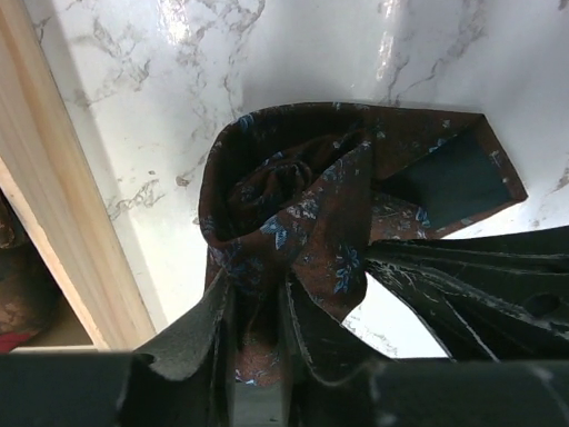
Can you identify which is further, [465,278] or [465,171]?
[465,171]

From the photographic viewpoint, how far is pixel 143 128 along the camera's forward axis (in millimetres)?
184

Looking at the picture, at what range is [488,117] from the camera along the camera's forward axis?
185 mm

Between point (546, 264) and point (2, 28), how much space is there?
18.4 cm

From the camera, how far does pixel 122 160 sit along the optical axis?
0.195m

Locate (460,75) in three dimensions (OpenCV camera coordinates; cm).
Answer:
(6.8, -5.4, 17.2)

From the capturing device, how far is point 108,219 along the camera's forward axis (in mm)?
216

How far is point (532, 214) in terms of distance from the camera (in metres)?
0.222

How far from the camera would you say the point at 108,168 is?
0.197m

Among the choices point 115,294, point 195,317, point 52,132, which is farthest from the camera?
point 115,294

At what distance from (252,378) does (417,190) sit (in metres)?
0.111

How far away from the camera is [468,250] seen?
152mm

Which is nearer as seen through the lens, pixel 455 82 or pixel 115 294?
pixel 455 82

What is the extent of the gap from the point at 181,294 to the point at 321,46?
0.165 metres

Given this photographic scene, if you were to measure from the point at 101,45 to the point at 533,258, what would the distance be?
165 millimetres

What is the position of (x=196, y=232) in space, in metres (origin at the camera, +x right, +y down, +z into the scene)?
(-0.046, 0.010, 0.226)

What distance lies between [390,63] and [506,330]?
0.104 metres

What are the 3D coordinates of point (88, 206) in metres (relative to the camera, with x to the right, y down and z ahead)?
(-0.089, -0.003, 0.193)

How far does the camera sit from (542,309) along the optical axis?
0.118 meters

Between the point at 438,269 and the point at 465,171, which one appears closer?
the point at 438,269

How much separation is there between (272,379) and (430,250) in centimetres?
7.4

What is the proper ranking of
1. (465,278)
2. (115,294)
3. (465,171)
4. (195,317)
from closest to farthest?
(195,317)
(465,278)
(465,171)
(115,294)

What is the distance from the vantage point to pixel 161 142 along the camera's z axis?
18.9 centimetres
